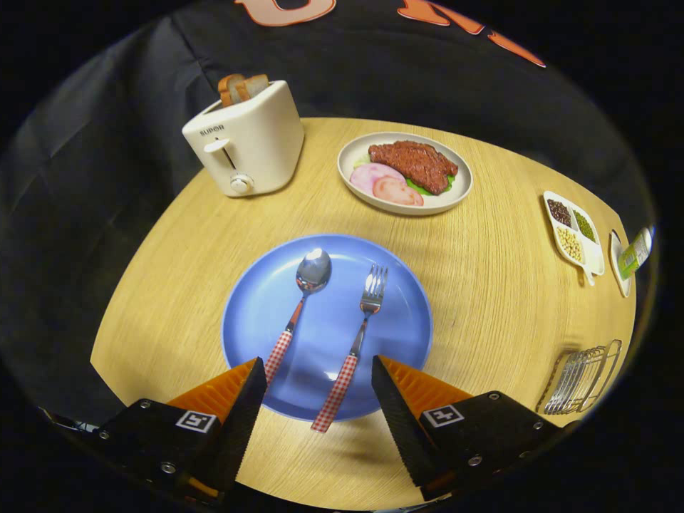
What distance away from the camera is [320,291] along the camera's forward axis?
0.792ft

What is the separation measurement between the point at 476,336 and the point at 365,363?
122 mm

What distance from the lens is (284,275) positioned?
25.2cm

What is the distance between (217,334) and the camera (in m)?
0.229

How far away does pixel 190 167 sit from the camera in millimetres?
693

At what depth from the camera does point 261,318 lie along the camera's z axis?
227 mm

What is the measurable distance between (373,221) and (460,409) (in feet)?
0.862

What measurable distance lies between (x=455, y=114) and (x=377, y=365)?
654 mm

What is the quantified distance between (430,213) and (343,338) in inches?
7.92

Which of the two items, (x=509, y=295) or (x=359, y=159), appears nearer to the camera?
(x=509, y=295)

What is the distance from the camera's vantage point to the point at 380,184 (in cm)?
30.8

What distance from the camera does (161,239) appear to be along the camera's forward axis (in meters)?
0.324

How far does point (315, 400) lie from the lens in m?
0.174

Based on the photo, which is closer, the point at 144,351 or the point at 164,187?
the point at 144,351

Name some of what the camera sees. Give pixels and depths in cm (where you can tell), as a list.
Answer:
- wooden table (495, 299): 22.1 cm
- wire cutlery holder (581, 381)
- spoon (299, 306): 22.7 cm
- blue plate (267, 313): 23.0 cm
- fork (357, 342): 20.4 cm
- cream toaster (244, 142): 24.8 cm

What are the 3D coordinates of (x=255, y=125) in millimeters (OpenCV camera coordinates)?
(-102, -190, 234)

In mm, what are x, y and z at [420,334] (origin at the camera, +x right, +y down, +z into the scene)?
(74, 81, 196)

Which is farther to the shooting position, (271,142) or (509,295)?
(271,142)
